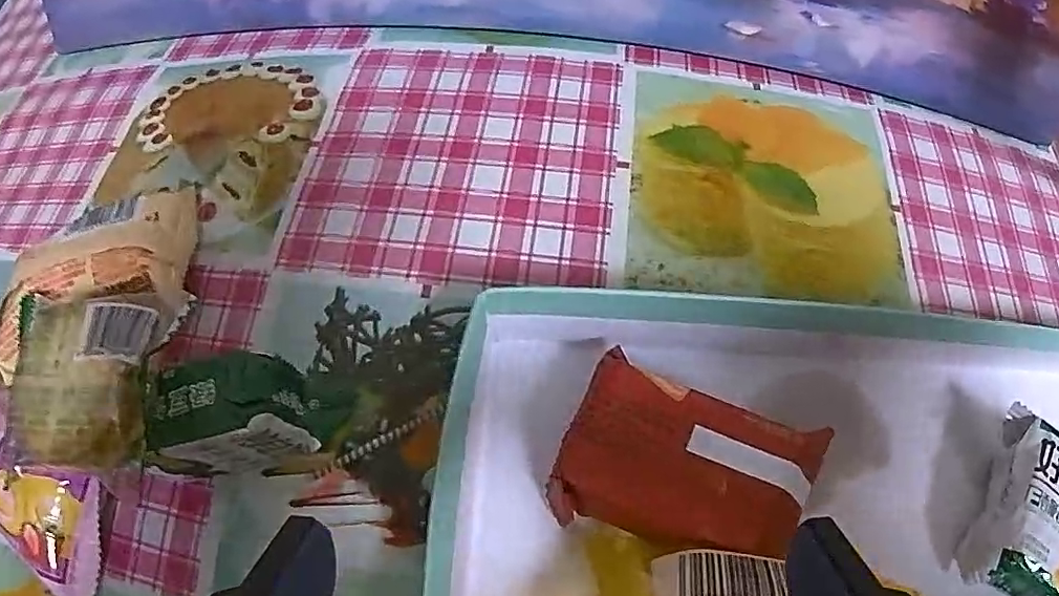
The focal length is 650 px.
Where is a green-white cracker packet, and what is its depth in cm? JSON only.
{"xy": [1053, 524], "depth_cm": 15.9}
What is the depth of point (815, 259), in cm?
22.8
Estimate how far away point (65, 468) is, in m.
0.140
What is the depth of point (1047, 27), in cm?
21.1
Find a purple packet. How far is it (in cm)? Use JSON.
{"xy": [36, 513], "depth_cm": 15.3}
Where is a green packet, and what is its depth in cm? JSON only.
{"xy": [224, 419], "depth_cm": 15.7}
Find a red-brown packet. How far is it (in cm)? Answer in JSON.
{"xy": [686, 461], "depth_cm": 17.1}
